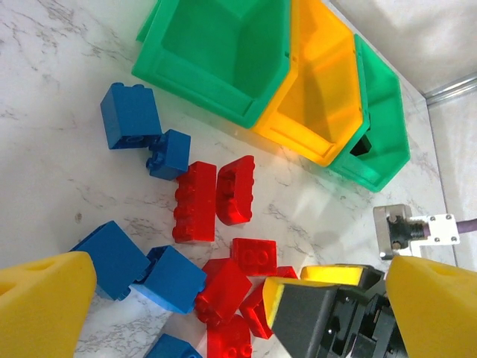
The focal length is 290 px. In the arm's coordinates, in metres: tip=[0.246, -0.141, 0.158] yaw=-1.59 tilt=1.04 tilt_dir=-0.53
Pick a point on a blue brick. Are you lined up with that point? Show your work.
Blue brick: at (128, 107)
Spot straight below the gripper: (120, 272)
Gap right in the image ≈ -0.010 m, after correcting for the viewing angle (in raw pixels, the point is right of the landing spot)
Gap up in the image ≈ 0.113 m
Image right, in the arm's axes = (cos(yaw), sin(yaw)) = (cos(-1.59), sin(-1.59)) = (-0.019, -1.000)
Image up, in the arm's axes = (-sin(yaw), cos(yaw)) = (1.000, -0.019)
Move = gap right * image right + gap up * image up = -0.010 * (-0.019, -1.000) + 0.113 * (1.000, -0.019) = (0.113, 0.008) m
Goal = tip + move = (0.246, -0.141) + (0.113, 0.008) = (0.359, -0.133) m
Distance to move = sqrt(0.113^2 + 0.008^2) = 0.113 m
Lined up (within 0.02 m)? 0.113 >= 0.02, so no
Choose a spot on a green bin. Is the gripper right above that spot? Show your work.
Green bin: at (218, 54)
Spot straight below the gripper: (120, 272)
Gap right in the image ≈ 0.083 m
Gap up in the image ≈ 0.234 m
Image right, in the arm's axes = (cos(yaw), sin(yaw)) = (cos(-1.59), sin(-1.59)) = (-0.019, -1.000)
Image up, in the arm's axes = (-sin(yaw), cos(yaw)) = (1.000, -0.019)
Move = gap right * image right + gap up * image up = 0.083 * (-0.019, -1.000) + 0.234 * (1.000, -0.019) = (0.232, -0.087) m
Goal = tip + move = (0.246, -0.141) + (0.232, -0.087) = (0.478, -0.228) m
Distance to move = sqrt(0.232^2 + (-0.087)^2) = 0.248 m
Lined up (within 0.02 m)? 0.248 >= 0.02, so no
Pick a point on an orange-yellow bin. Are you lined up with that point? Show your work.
Orange-yellow bin: at (311, 117)
Spot straight below the gripper: (120, 272)
Gap right in the image ≈ 0.225 m
Gap up in the image ≈ 0.199 m
Image right, in the arm's axes = (cos(yaw), sin(yaw)) = (cos(-1.59), sin(-1.59)) = (-0.019, -1.000)
Image up, in the arm's axes = (-sin(yaw), cos(yaw)) = (1.000, -0.019)
Move = gap right * image right + gap up * image up = 0.225 * (-0.019, -1.000) + 0.199 * (1.000, -0.019) = (0.195, -0.229) m
Goal = tip + move = (0.246, -0.141) + (0.195, -0.229) = (0.441, -0.370) m
Distance to move = sqrt(0.195^2 + (-0.229)^2) = 0.301 m
Lined up (within 0.02 m)? 0.301 >= 0.02, so no
